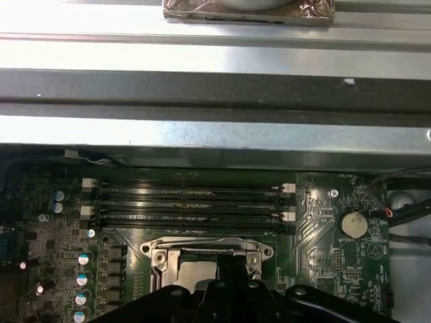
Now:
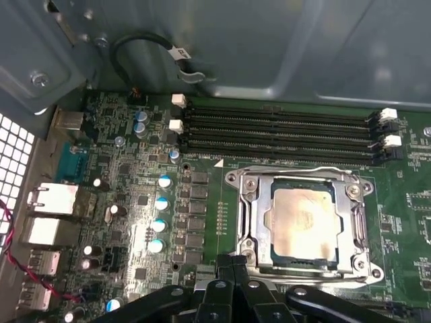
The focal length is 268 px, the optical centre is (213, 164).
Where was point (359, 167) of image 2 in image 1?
[263, 232]
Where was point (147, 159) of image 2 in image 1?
[70, 233]
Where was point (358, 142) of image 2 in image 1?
[262, 211]
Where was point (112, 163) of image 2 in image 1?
[39, 239]
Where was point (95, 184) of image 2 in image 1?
[22, 267]
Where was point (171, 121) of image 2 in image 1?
[82, 208]
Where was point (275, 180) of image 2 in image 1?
[182, 252]
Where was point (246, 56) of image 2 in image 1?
[140, 153]
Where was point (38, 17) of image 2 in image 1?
out of view
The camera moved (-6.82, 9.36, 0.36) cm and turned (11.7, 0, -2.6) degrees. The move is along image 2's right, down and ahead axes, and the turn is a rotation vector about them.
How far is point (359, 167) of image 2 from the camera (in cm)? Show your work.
In image 1: (263, 232)
Lens distortion: small
Without the rotation = (263, 232) rotated by (-11.7, 0, 2.6) degrees = (262, 297)
Disparity in y = 297 - 167 = 130 px
Pixels from centre = 297 - 164 = 133 px
Depth = (focal length * move down - pixels from centre * move ahead) / disparity = (268 * 9.36 - 133 * 0.36) / 130 = (2508.48 - 47.88) / 130 = 2460.6 / 130 = 18.9 cm
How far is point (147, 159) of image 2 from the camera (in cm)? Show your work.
In image 1: (70, 233)
Lens distortion: small
Without the rotation = (70, 233) rotated by (-11.7, 0, 2.6) degrees = (55, 288)
Disparity in y = 288 - 159 = 129 px
Pixels from centre = 288 - 164 = 124 px
Depth = (focal length * move down - pixels from centre * move ahead) / disparity = (268 * 9.36 - 124 * 0.36) / 129 = (2508.48 - 44.64) / 129 = 2463.84 / 129 = 19.1 cm
